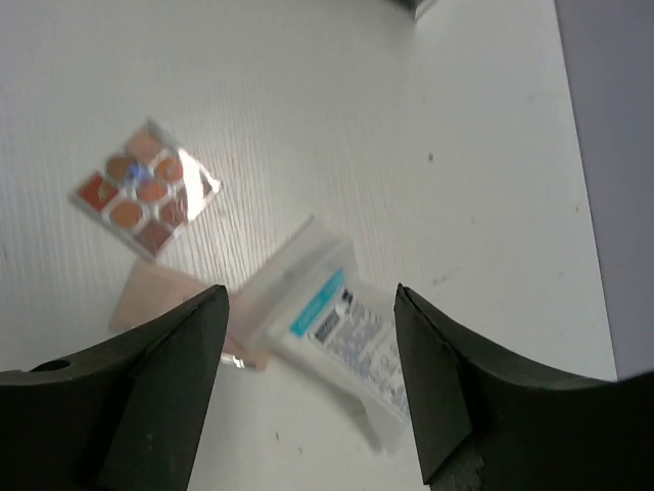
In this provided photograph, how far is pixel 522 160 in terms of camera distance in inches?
16.52

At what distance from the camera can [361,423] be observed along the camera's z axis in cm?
32.0

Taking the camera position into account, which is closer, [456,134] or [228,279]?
[228,279]

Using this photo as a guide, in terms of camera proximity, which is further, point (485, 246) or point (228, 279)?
point (485, 246)

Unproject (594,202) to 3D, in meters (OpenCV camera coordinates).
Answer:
(0.306, -0.057, 0.454)

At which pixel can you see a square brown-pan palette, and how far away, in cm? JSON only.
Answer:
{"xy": [146, 188], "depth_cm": 26.5}

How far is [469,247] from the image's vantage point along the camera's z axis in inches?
14.96

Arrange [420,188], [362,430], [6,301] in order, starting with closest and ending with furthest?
[6,301]
[362,430]
[420,188]

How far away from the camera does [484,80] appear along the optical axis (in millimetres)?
406

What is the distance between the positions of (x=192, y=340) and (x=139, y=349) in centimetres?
2.6

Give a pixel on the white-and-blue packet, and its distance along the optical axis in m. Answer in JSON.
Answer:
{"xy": [337, 331], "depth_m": 0.266}

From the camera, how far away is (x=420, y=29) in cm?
37.6

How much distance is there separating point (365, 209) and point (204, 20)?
7.35 inches

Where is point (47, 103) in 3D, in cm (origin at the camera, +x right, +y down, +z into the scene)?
(-17.5, -9.2, 24.7)

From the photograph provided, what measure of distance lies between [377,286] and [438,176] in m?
0.12

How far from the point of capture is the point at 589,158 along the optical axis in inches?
17.83

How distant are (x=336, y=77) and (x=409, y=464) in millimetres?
331

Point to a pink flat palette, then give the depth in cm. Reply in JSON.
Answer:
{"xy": [154, 301], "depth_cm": 25.8}

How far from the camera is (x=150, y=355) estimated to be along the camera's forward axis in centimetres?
8.6

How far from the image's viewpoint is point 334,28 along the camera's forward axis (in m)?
0.34
